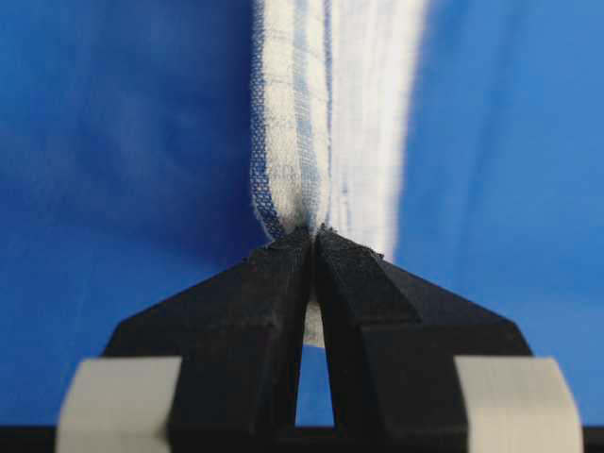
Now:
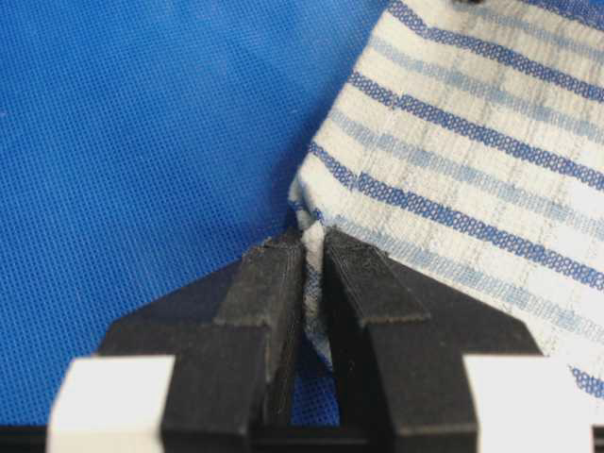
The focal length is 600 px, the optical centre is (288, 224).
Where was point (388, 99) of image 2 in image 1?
out of view
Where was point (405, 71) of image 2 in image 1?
out of view
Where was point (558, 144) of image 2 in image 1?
out of view
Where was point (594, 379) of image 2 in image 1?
out of view
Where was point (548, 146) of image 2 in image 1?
out of view
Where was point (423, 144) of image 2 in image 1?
out of view
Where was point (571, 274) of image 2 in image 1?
out of view
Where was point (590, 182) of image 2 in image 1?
out of view
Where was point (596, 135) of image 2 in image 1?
out of view
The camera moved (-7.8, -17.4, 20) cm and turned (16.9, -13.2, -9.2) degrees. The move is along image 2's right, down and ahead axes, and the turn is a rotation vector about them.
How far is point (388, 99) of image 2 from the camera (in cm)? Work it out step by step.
In image 1: out of view, so can't triangulate
Depth ≈ 17.0 cm
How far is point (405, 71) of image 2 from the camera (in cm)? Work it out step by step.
In image 1: out of view, so can't triangulate
Depth ≈ 17.2 cm
